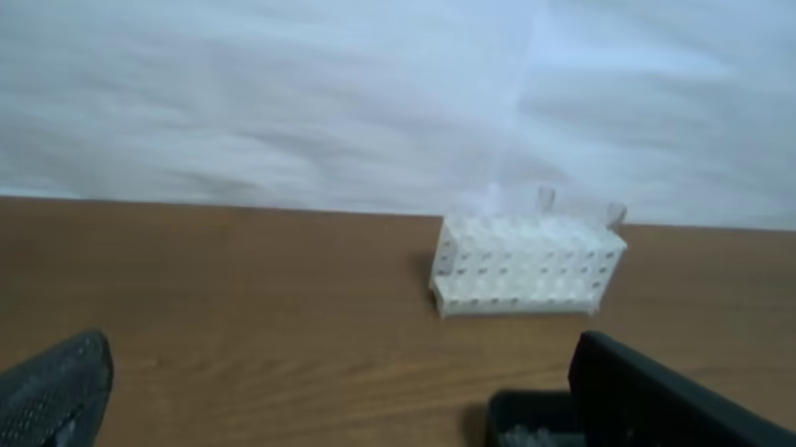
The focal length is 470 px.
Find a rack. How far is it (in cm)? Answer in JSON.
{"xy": [526, 265], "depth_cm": 47.3}
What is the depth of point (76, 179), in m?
0.62
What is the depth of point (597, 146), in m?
0.63
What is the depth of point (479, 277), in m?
0.47
